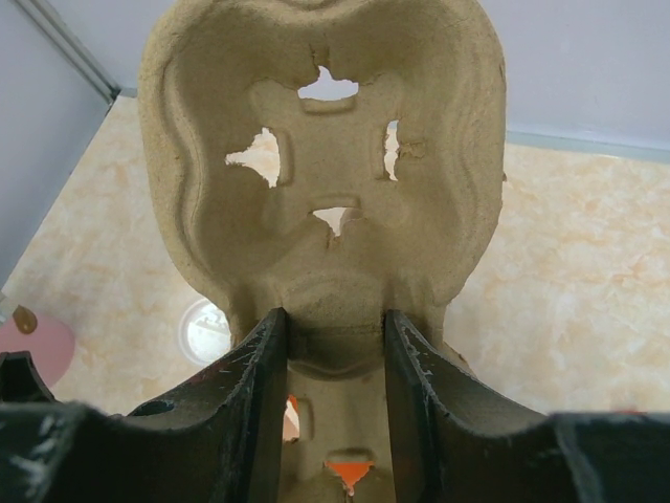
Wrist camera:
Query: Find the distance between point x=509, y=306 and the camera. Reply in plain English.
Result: The z-distance from the camera to point x=509, y=306 is 54.8 centimetres.
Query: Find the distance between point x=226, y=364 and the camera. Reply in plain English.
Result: The z-distance from the camera to point x=226, y=364 is 9.6 centimetres.
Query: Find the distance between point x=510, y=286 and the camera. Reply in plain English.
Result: The z-distance from the camera to point x=510, y=286 is 55.8 centimetres.
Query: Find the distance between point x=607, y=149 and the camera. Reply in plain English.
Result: The z-distance from the camera to point x=607, y=149 is 60.9 centimetres.
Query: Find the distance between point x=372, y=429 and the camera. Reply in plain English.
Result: The z-distance from the camera to point x=372, y=429 is 19.0 centimetres.
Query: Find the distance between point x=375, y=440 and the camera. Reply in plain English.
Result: The z-distance from the camera to point x=375, y=440 is 19.1 centimetres.
